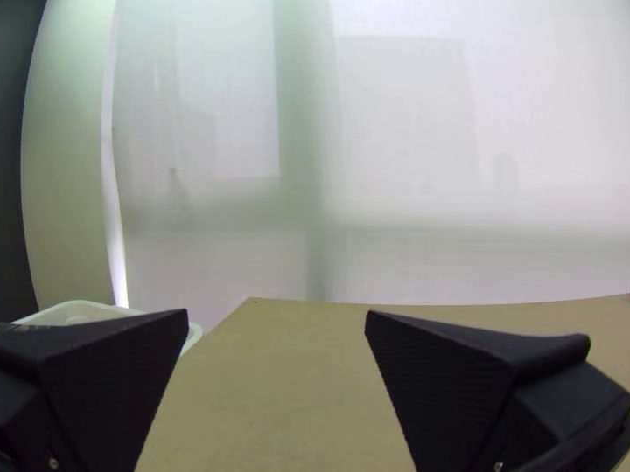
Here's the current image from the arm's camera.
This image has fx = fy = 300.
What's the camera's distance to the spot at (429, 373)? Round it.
It's 3 in away.
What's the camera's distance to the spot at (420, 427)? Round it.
It's 3 in away.
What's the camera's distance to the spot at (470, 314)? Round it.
It's 19 in away.
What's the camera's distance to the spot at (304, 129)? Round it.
It's 23 in away.
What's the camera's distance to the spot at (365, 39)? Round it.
It's 21 in away.
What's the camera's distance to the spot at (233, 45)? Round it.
It's 22 in away.
